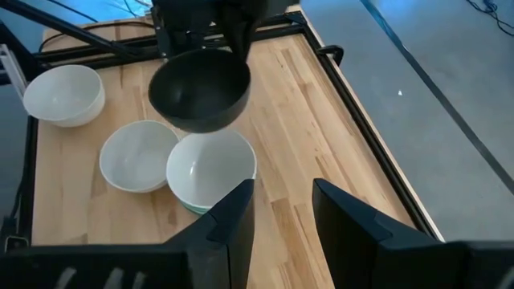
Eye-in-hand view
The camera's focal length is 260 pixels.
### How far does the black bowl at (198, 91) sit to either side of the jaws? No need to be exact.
left by 11 centimetres

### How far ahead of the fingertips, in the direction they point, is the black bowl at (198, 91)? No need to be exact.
33 centimetres

